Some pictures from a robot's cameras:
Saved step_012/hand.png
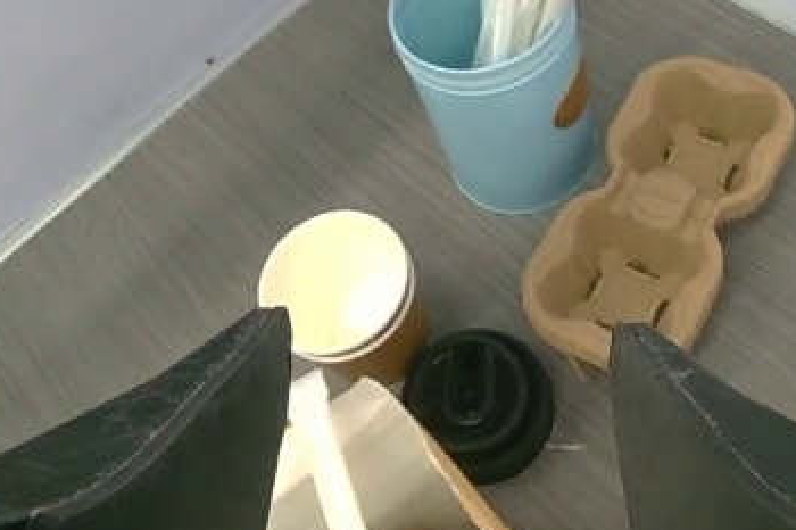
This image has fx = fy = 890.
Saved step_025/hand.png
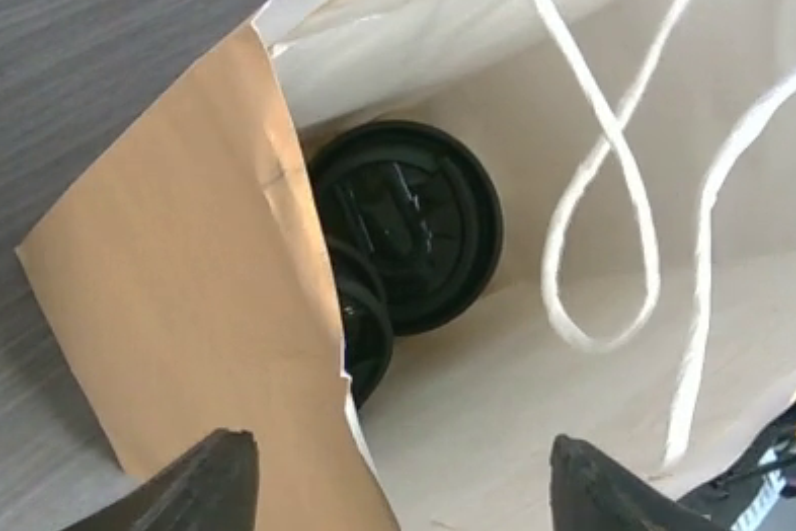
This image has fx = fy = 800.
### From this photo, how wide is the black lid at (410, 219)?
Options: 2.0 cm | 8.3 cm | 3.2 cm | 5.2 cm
8.3 cm

